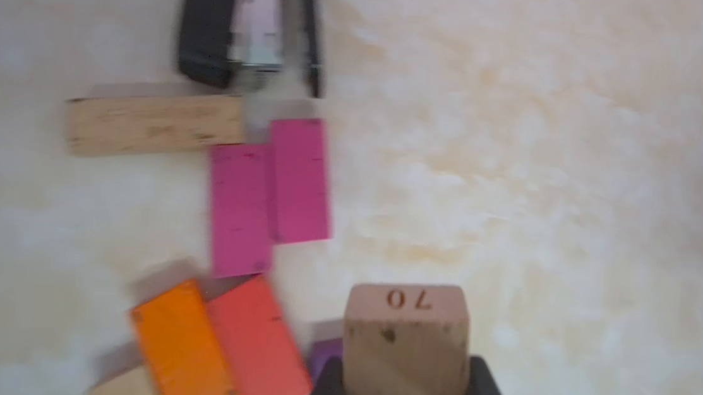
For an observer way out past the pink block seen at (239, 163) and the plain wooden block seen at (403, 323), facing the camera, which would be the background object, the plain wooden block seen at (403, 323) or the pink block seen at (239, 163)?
the plain wooden block
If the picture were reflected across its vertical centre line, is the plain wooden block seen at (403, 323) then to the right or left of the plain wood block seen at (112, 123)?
left
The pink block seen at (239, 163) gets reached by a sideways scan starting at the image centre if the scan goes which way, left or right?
left
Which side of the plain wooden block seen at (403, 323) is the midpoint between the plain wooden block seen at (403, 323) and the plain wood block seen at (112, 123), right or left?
left
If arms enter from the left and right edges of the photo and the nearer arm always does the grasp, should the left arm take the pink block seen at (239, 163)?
yes
